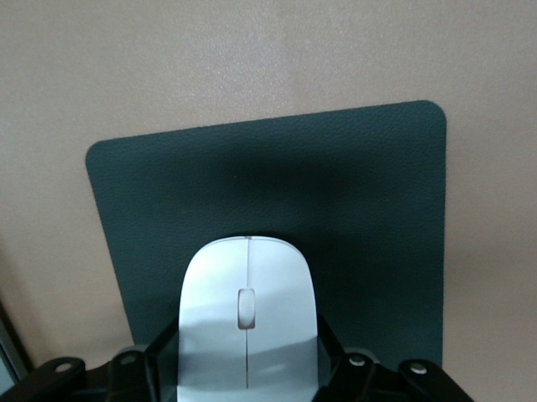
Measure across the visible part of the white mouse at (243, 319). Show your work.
Actual span ≈ 5.7 cm
Endpoints: (179, 319), (315, 319)
Span in pixels = 315 - 179 = 136 px
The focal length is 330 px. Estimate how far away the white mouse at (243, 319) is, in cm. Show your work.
Depth = focal length × actual span / span in pixels = 330 × 5.7 / 136 = 13.8 cm
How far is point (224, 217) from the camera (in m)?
0.150
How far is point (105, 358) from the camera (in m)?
0.175
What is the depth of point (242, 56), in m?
0.131
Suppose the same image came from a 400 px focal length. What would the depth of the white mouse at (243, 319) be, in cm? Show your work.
Depth = focal length × actual span / span in pixels = 400 × 5.7 / 136 = 16.8 cm
